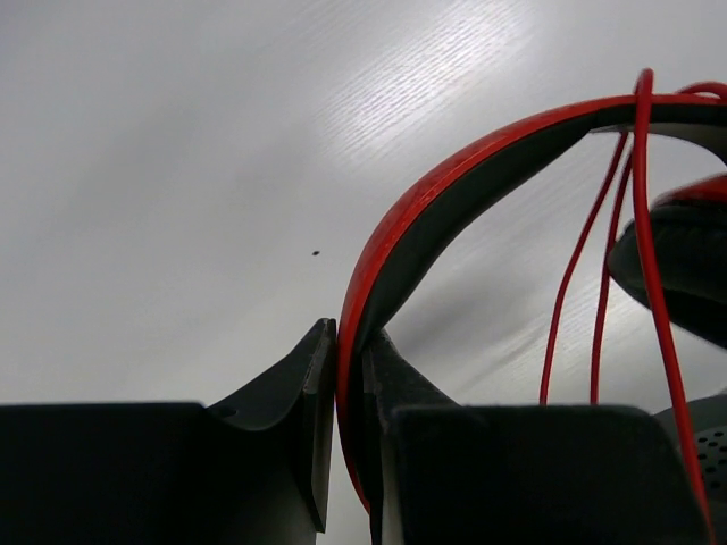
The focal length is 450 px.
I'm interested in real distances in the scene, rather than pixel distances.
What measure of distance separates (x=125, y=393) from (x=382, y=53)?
313 millimetres

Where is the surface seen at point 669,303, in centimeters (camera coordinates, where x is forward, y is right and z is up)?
(14.6, 10.1, -0.8)

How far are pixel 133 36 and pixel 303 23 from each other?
0.125 m

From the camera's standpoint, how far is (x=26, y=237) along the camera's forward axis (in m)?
0.331

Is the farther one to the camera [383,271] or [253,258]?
[253,258]

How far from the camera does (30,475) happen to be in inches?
1.32

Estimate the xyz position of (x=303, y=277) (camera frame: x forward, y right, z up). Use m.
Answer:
(0.322, -0.046, 0.001)

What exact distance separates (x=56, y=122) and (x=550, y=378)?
16.03 inches

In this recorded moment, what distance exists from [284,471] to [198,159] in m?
0.303

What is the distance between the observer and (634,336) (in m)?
0.312

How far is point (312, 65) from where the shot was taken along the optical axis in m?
0.313

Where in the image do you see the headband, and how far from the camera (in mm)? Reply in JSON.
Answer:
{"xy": [392, 239], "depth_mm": 115}

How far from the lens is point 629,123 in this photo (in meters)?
0.113

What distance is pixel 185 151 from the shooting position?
321 millimetres

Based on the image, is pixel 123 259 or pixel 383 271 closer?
pixel 383 271

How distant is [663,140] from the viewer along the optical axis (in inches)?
11.96

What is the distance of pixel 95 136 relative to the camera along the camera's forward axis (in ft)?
1.063
